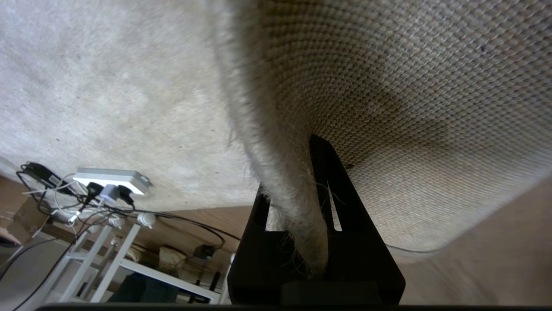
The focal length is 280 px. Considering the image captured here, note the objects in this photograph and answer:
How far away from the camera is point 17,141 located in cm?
67.8

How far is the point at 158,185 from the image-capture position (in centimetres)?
68.0

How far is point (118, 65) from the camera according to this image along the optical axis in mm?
359

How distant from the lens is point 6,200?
988 mm

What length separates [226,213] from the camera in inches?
29.38

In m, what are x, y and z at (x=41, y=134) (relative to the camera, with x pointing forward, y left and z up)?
(0.601, 0.515, 0.054)

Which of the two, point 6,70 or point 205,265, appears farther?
point 205,265

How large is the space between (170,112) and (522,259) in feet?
2.25

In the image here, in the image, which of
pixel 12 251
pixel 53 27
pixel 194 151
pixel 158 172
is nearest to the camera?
pixel 53 27

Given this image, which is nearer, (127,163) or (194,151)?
(194,151)

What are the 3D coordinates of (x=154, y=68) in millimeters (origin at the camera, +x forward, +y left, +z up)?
(347, 154, 114)

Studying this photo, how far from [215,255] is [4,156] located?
0.79 meters

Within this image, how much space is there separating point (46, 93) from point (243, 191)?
382mm

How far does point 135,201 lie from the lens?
33.12 inches

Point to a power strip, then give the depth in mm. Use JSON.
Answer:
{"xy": [111, 179], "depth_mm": 644}

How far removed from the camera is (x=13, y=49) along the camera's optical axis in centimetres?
38.9

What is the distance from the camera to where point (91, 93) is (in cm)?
42.8

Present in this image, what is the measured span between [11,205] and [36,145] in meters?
0.53
